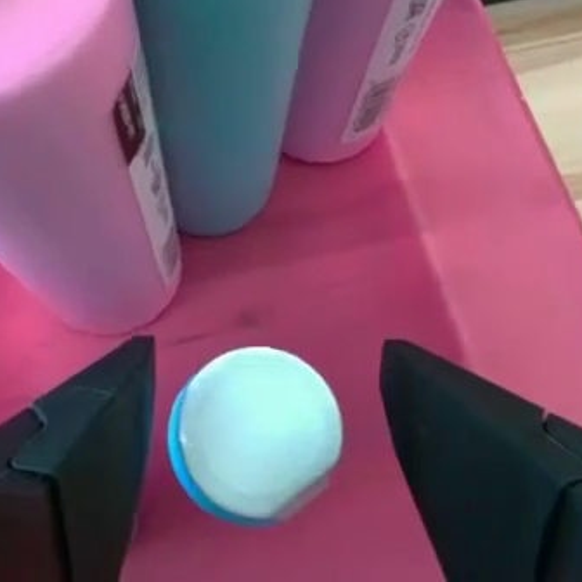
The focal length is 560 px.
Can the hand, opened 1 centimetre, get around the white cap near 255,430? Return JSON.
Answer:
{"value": false}
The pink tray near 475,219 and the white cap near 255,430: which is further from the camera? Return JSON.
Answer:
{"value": "pink tray"}
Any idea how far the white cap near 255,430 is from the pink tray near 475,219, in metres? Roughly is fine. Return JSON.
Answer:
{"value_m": 0.13}
